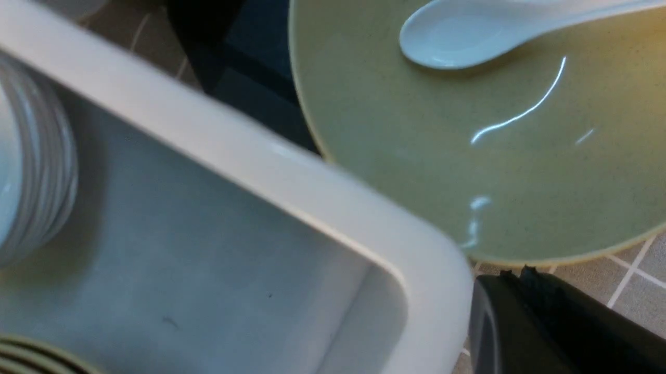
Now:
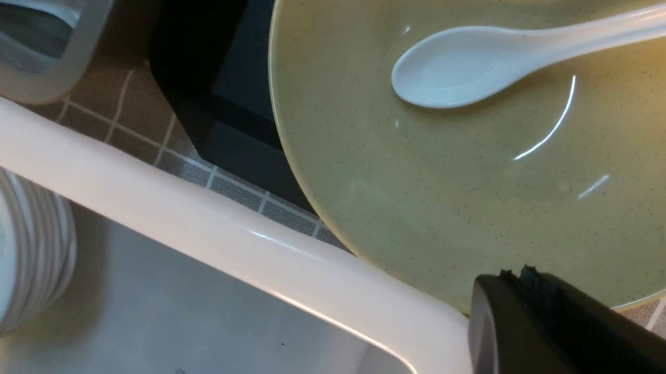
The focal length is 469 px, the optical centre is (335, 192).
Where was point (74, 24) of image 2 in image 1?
out of view
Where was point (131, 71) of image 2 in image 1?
[147, 15]
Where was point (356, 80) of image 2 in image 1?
[367, 35]
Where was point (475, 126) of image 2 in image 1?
[473, 90]
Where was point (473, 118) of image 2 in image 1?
[472, 82]
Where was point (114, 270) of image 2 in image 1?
[112, 211]
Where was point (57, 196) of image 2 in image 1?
[64, 130]
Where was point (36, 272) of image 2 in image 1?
[39, 200]
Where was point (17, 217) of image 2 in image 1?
[27, 142]
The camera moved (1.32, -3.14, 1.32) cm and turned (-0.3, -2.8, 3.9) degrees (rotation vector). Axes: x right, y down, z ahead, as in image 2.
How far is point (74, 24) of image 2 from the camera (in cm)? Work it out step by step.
Same point in image 1: out of view, so can't triangulate
Depth ≈ 30.0 cm
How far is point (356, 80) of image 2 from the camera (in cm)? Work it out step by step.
Same point in image 1: (367, 35)
Lens distortion: small
Corrected for the turn = (367, 35) rotated by (0.3, 2.8, -3.9) degrees = (379, 29)
Parallax in y = 29 - 80 = -51 px
Pixels from centre = 29 - 192 = -163 px
Depth = (focal length * move down - pixels from centre * move ahead) / parallax = (469 * (-3.14) - (-163) * 1.32) / (-51) = (-1472.66 - (-215.16)) / (-51) = -1257.5 / (-51) = 24.7 cm
